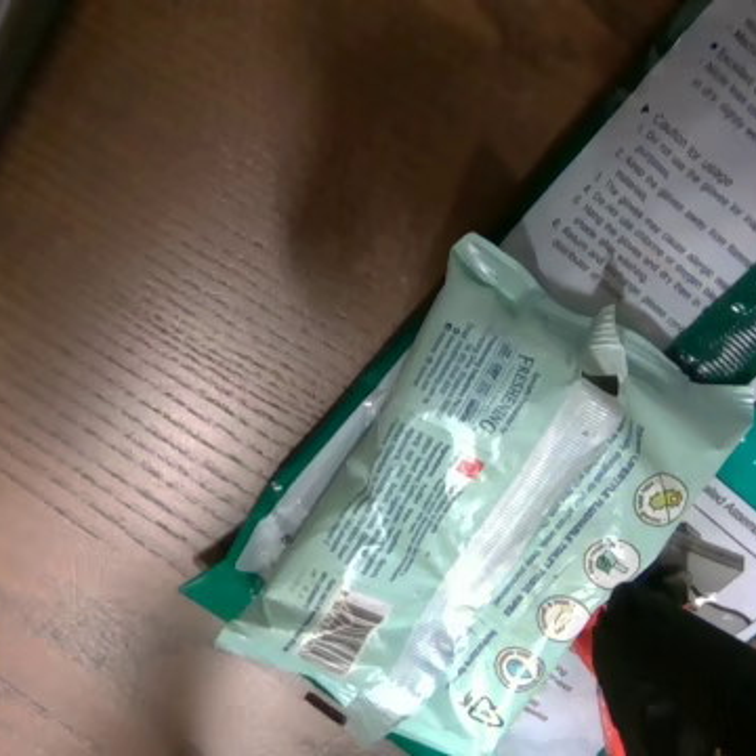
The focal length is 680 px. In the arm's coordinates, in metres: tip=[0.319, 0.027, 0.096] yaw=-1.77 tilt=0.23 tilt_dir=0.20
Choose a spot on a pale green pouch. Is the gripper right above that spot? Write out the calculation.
Pale green pouch: pixel (500, 505)
Spot straight below the gripper: (314, 404)
Error right in the picture ≈ 0.047 m
Error up in the picture ≈ -0.013 m
Picture right, in the arm's axes = (cos(yaw), sin(yaw)) = (cos(-1.77), sin(-1.77)) = (-0.198, -0.980)
Picture up, in the arm's axes = (-sin(yaw), cos(yaw)) = (0.980, -0.198)
Move = error right * picture right + error up * picture up = 0.047 * (-0.198, -0.980) + (-0.013) * (0.980, -0.198) = (-0.022, -0.043) m
Target = tip + move = (0.319, 0.027) + (-0.022, -0.043) = (0.297, -0.016) m
Distance to move = sqrt((-0.022)^2 + (-0.043)^2) = 0.048 m
Lined up (within 0.02 m)? 0.048 >= 0.02, so no
